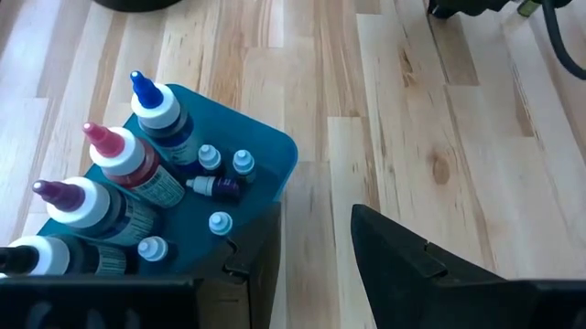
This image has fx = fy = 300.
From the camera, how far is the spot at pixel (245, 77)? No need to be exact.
From the viewpoint of this photo, the spot at pixel (245, 77) is 32 centimeters away.
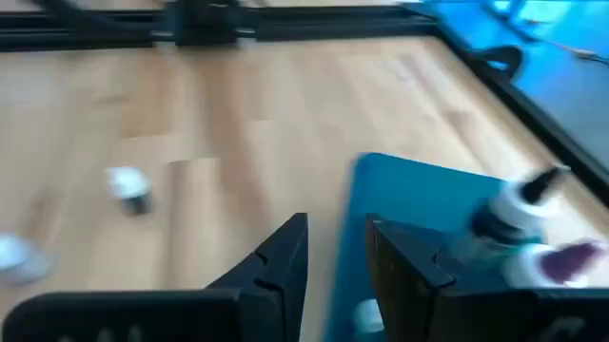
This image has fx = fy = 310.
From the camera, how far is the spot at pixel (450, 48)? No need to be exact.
From the viewpoint of this photo, the spot at pixel (450, 48) is 48 centimeters away.
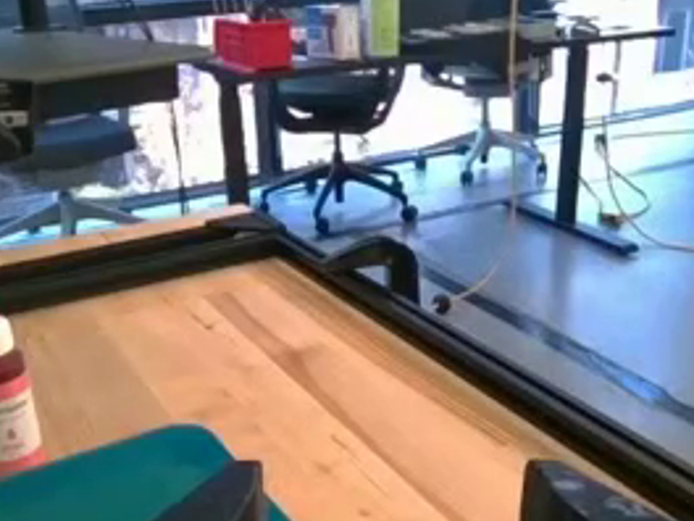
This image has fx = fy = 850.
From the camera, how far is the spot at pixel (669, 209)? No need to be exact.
From the viewpoint of this photo, the spot at pixel (669, 209) is 359 centimeters away.
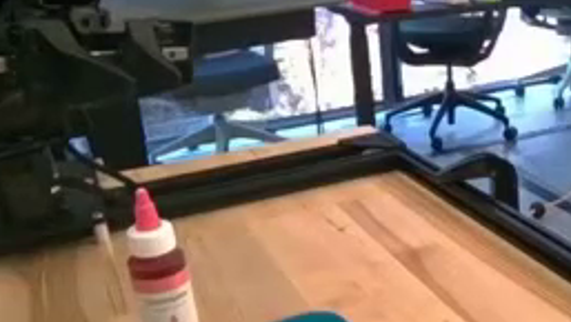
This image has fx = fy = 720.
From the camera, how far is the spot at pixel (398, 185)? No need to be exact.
From the viewpoint of this photo, the spot at pixel (398, 185) is 75 centimeters away.
